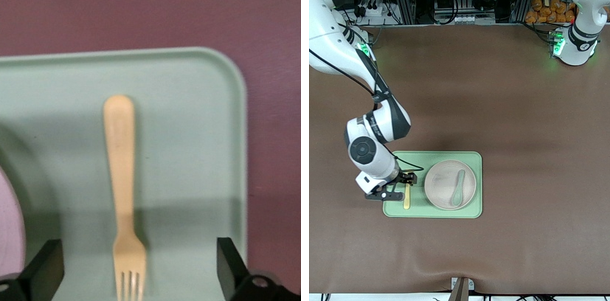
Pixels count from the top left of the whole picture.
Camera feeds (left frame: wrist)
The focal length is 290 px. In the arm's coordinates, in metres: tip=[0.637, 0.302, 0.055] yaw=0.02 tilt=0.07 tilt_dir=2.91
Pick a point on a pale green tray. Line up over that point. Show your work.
Pale green tray: pixel (186, 148)
Where the gripper would land: (148, 213)
Gap right in the image ≈ 0.029 m
Gap up in the image ≈ 0.049 m
Image right, in the arm's axes = (cos(yaw), sin(yaw)) = (cos(0.02), sin(0.02)) = (1.000, 0.020)
Image up, in the arm's axes = (-sin(yaw), cos(yaw)) = (-0.020, 1.000)
Move = gap right × image right + gap up × image up = 0.029 × (1.000, 0.020) + 0.049 × (-0.020, 1.000) = (0.028, 0.050) m
Target = tip + move = (0.637, 0.302) + (0.028, 0.050) = (0.665, 0.352) m
Length of the move = √(0.028² + 0.050²) = 0.057 m
Lined up already (within 0.02 m)? 0.057 ≥ 0.02, so no
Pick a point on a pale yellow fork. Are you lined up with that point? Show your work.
Pale yellow fork: pixel (122, 184)
Where the gripper would land: (148, 213)
Gap right in the image ≈ -0.019 m
Gap up in the image ≈ 0.024 m
Image right, in the arm's axes = (cos(yaw), sin(yaw)) = (cos(0.02), sin(0.02)) = (1.000, 0.020)
Image up, in the arm's axes = (-sin(yaw), cos(yaw)) = (-0.020, 1.000)
Move = gap right × image right + gap up × image up = -0.019 × (1.000, 0.020) + 0.024 × (-0.020, 1.000) = (-0.019, 0.024) m
Target = tip + move = (0.637, 0.302) + (-0.019, 0.024) = (0.618, 0.326) m
Length of the move = √((-0.019)² + 0.024²) = 0.031 m
Lined up (within 0.02 m)? 0.031 ≥ 0.02, so no
